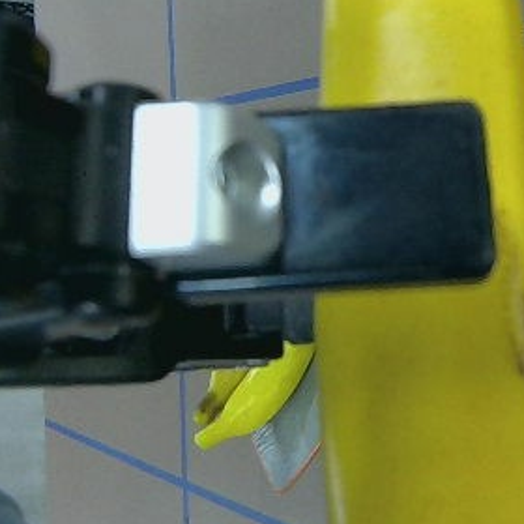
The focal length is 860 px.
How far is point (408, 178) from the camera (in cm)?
10.0
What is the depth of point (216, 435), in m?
0.696
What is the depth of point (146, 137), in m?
0.095
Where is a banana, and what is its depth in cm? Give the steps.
Pixel: (262, 392)
Opposite edges: (241, 381), (274, 414)
Apparent size = sqrt((274 - 241)^2 + (414 - 381)^2) = 47 px
Real size: about 3.8 cm
Distance = focal length * real size / apparent size = 860 * 3.8 / 47 = 69.5 cm
